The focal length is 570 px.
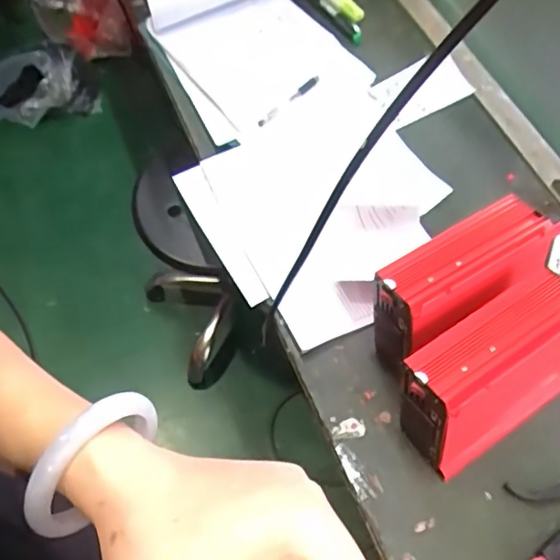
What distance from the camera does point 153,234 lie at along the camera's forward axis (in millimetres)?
1081

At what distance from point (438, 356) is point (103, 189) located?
1232 mm

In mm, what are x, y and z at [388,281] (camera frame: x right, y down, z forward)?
(100, 1, 521)

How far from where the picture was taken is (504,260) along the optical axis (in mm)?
510

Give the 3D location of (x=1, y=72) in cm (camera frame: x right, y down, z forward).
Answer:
(-70.2, -52.3, 143.2)

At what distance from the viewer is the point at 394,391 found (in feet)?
2.012

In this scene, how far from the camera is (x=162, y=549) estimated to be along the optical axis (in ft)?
0.725

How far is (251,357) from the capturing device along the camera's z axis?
134.3 centimetres

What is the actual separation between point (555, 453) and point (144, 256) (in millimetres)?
1088

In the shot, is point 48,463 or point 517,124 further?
point 517,124

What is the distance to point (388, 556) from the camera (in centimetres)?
54.6

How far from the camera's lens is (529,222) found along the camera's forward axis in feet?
1.748

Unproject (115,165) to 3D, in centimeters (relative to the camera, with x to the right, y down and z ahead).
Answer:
(-44.0, -30.6, 152.0)

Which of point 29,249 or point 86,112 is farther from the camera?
point 86,112

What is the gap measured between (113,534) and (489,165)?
642 millimetres

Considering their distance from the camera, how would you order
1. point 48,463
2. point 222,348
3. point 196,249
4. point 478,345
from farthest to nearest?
point 222,348
point 196,249
point 478,345
point 48,463

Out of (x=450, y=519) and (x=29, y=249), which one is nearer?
(x=450, y=519)

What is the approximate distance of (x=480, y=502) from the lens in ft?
1.853

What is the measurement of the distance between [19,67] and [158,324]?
2.452ft

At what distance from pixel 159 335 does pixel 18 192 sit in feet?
1.749

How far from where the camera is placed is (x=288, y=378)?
1331mm

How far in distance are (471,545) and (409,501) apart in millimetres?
68

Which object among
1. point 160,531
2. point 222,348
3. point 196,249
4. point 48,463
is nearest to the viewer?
point 160,531
